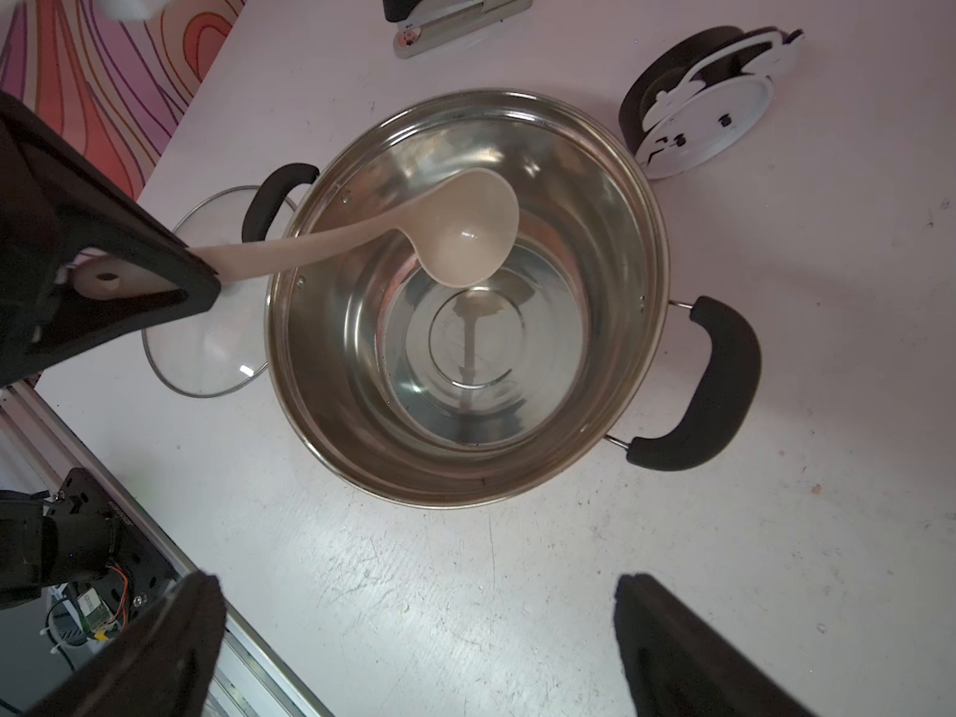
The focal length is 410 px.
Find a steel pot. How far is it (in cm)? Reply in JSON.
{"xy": [447, 394], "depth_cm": 37.1}
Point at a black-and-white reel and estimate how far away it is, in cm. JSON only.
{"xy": [699, 97], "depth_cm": 26.5}
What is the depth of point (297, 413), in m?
0.27
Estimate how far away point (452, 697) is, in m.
0.31
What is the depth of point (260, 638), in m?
0.38
